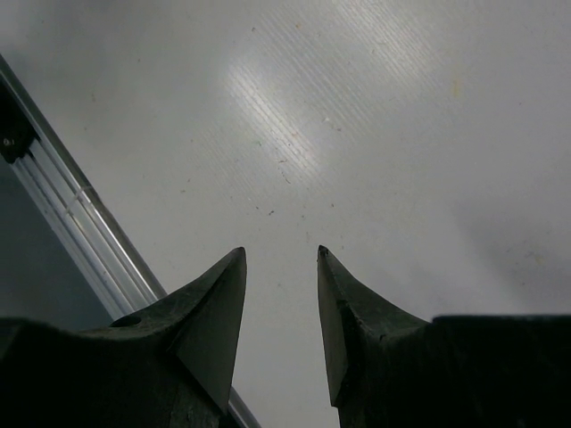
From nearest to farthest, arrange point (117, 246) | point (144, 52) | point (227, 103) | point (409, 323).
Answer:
1. point (409, 323)
2. point (227, 103)
3. point (144, 52)
4. point (117, 246)

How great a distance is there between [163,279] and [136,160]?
143 mm

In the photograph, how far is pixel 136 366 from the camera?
0.164ft

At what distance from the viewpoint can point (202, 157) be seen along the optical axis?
0.366 m

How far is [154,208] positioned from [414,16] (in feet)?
1.058

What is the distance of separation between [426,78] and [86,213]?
426 mm

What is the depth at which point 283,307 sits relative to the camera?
0.361m

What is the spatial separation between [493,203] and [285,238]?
0.182 metres

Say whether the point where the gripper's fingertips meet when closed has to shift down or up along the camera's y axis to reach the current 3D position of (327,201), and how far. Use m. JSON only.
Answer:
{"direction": "up", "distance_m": 0.029}

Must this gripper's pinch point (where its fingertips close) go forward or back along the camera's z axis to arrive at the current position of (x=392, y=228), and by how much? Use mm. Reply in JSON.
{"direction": "forward", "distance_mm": 153}

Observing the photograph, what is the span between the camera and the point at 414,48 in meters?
0.270

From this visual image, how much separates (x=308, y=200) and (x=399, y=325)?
0.854ft

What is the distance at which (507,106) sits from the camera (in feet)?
0.831

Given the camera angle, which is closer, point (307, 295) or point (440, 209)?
point (440, 209)

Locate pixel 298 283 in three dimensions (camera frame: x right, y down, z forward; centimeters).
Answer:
(0.6, 7.1, 34.9)

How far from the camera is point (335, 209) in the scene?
320 mm

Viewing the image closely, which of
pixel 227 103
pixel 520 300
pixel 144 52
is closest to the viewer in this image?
pixel 520 300

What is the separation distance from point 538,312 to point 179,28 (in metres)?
0.409

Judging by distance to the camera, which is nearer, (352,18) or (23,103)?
(352,18)

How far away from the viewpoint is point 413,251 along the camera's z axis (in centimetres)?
29.8

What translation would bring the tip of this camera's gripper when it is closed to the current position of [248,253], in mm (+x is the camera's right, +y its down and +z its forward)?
(-41, 24, 216)

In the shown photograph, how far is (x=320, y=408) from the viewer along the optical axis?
0.366m

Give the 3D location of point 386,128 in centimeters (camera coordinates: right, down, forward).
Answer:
(7.7, -6.9, 28.9)

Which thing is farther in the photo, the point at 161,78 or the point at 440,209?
the point at 161,78

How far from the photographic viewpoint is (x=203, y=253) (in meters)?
0.389

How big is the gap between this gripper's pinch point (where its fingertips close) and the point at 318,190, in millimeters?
180

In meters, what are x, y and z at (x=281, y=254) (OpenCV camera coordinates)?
(-0.011, 0.042, 0.350)
